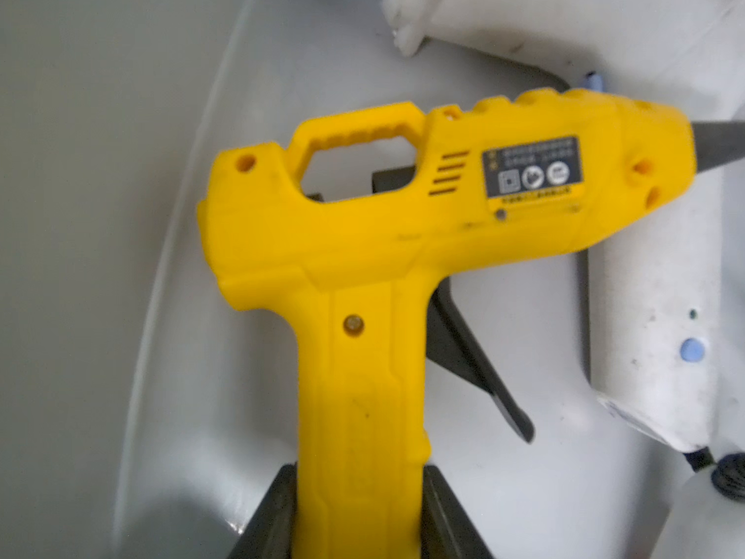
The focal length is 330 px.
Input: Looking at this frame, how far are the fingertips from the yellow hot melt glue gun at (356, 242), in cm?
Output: 6.6 cm
